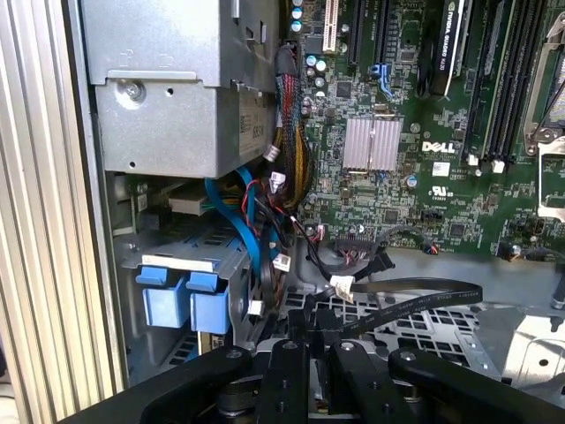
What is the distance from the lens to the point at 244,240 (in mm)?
240

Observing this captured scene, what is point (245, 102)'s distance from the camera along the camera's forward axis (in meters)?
0.210

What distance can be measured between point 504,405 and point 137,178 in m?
0.201

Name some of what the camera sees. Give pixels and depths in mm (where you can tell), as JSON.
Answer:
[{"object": "flat black disk wire", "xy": [425, 302]}, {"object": "small white connector", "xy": [340, 286], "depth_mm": 225}]

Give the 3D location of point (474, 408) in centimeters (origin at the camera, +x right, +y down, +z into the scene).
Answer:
(4.6, 4.7, 8.3)

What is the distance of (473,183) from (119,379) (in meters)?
0.305

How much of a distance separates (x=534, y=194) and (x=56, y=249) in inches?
19.27

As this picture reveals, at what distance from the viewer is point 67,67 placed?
0.543 ft

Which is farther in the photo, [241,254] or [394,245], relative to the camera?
[394,245]

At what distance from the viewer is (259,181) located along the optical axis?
242mm

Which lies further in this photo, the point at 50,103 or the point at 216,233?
the point at 50,103

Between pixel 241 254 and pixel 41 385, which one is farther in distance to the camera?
pixel 41 385

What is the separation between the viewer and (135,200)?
0.211m

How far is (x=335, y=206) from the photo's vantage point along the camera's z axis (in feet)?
1.037

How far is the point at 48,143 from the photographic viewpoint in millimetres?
367

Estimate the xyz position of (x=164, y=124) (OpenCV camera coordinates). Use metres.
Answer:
(-0.058, -0.044, 0.170)

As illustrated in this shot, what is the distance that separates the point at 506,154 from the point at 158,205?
263 mm

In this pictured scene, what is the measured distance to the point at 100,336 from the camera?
0.681 feet
